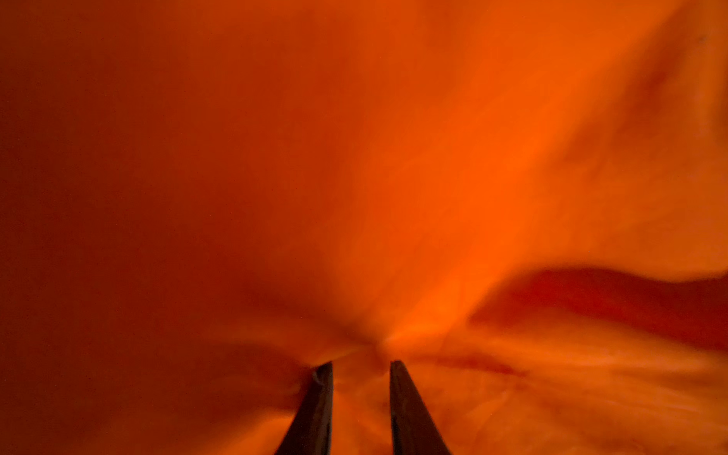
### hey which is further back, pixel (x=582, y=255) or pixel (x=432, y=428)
pixel (x=582, y=255)

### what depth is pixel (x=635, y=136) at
82 mm

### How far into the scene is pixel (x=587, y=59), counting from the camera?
73 mm

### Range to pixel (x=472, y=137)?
73 mm

